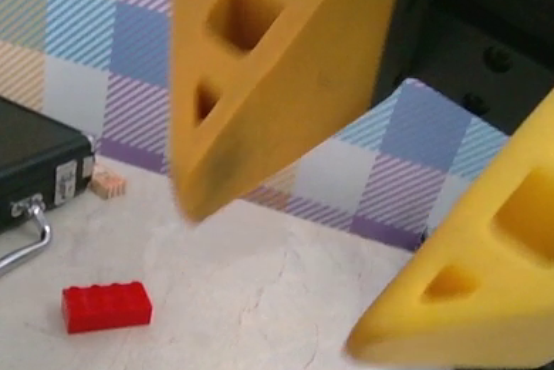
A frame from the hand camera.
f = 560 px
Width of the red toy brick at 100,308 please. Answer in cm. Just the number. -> 3.2
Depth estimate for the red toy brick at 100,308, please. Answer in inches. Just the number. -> 16.5
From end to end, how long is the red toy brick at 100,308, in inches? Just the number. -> 2.6
